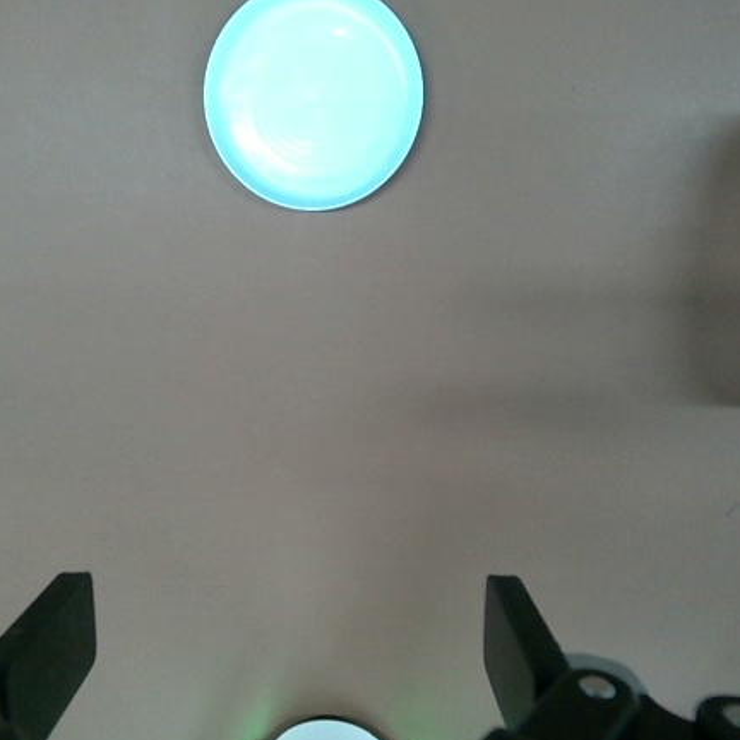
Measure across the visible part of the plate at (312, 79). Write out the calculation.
True size ≈ 18.5 cm
Opposite edges: (204, 94), (422, 94)
Size in pixels = 422 - 204 = 218 px
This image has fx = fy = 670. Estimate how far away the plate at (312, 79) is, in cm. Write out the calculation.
Distance = focal length × true size / size in pixels = 670 × 18.5 / 218 = 56.9 cm
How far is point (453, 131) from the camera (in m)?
0.573
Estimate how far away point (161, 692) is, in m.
0.724
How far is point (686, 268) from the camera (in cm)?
58.6
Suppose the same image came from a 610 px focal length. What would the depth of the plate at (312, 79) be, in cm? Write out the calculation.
Distance = focal length × true size / size in pixels = 610 × 18.5 / 218 = 51.8 cm
